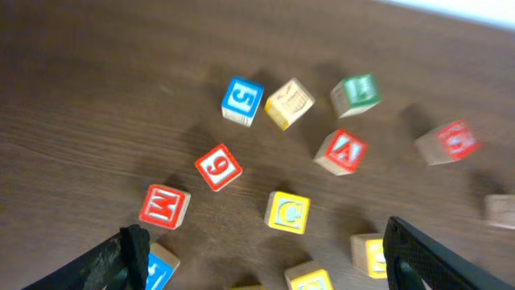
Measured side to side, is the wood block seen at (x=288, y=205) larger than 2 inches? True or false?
False.
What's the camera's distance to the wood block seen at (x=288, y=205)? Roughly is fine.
9 inches.
